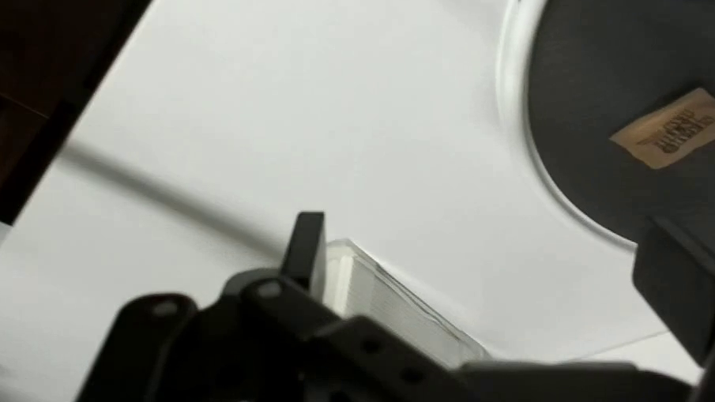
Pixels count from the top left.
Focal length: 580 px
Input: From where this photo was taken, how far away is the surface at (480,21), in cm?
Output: around 33cm
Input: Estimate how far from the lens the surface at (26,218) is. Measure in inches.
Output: around 22in
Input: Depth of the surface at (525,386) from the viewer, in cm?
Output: around 9cm
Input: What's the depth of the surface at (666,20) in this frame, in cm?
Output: around 30cm
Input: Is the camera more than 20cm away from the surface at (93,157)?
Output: yep
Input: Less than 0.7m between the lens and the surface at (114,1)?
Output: nope
